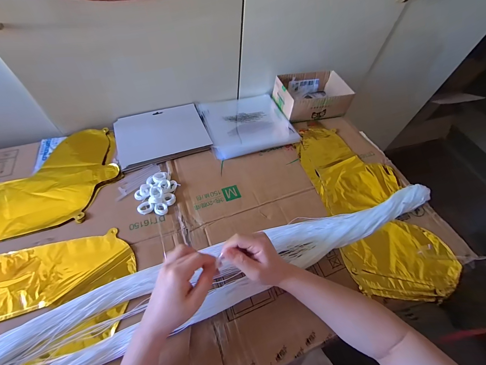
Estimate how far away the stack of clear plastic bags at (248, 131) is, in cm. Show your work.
Edge pixels: (212, 146), (293, 127)
Actual size: about 22.0 cm
Size in pixels = sqrt((293 - 212)^2 + (146 - 127)^2) = 83 px
Focal length: about 220 px
Distance from the camera = focal length * actual size / size in pixels = 220 * 22.0 / 83 = 58.3 cm
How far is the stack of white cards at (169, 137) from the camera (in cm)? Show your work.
Edge pixels: (116, 151), (206, 128)
Actual size: about 22.2 cm
Size in pixels = sqrt((206 - 116)^2 + (151 - 128)^2) = 93 px
Distance from the camera = focal length * actual size / size in pixels = 220 * 22.2 / 93 = 52.5 cm
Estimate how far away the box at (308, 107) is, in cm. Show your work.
Edge pixels: (273, 100), (354, 92)
Actual size: about 22.9 cm
Size in pixels = sqrt((354 - 273)^2 + (100 - 92)^2) = 81 px
Distance from the camera = focal length * actual size / size in pixels = 220 * 22.9 / 81 = 62.2 cm
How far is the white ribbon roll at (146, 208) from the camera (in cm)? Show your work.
Edge pixels: (137, 208), (153, 208)
Actual size: about 3.2 cm
Size in pixels = 153 - 137 = 16 px
Distance from the camera = focal length * actual size / size in pixels = 220 * 3.2 / 16 = 44.0 cm
